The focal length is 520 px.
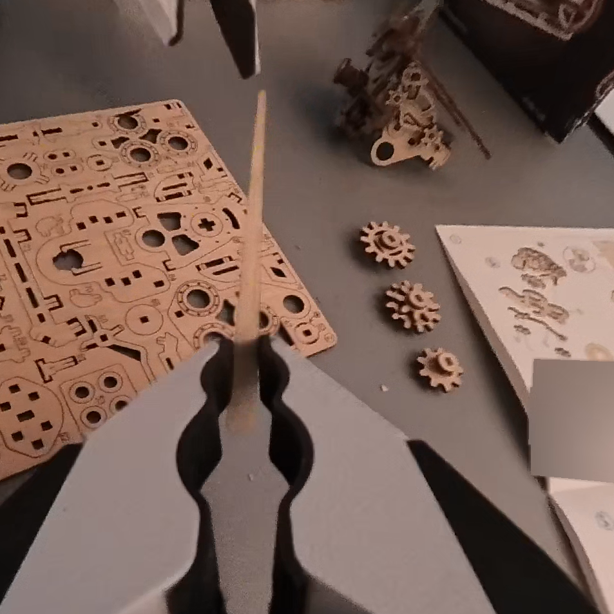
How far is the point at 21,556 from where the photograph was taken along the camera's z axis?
0.065 m

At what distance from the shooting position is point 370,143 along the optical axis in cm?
33.2

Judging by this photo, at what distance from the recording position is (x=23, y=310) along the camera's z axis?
0.197 metres

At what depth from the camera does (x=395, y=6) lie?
436 mm

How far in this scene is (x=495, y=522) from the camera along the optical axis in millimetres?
79

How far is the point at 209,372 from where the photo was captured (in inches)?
4.55

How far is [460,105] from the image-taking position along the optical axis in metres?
0.387

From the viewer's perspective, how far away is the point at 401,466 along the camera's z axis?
8.8cm

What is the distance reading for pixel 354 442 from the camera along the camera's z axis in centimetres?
9.3
